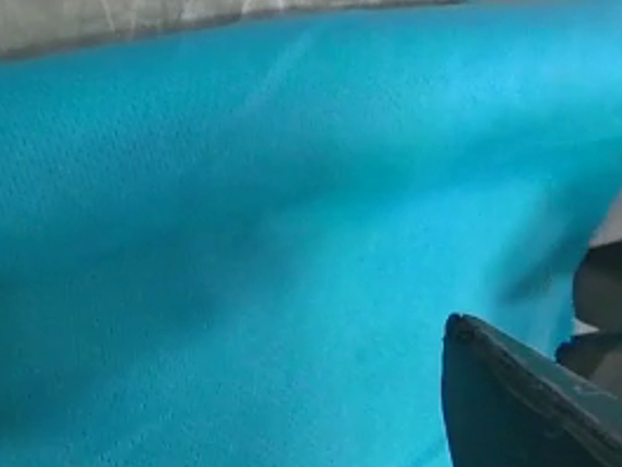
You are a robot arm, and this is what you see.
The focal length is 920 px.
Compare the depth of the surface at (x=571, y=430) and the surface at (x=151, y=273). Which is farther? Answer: the surface at (x=151, y=273)
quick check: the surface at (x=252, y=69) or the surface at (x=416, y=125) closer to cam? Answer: the surface at (x=252, y=69)
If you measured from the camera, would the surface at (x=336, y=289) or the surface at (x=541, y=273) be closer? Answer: the surface at (x=336, y=289)
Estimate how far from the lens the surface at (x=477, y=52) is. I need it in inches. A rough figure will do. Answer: 8 inches
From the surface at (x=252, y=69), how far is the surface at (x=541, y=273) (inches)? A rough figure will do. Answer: 6 inches
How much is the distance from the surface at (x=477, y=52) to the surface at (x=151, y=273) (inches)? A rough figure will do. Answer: 3 inches
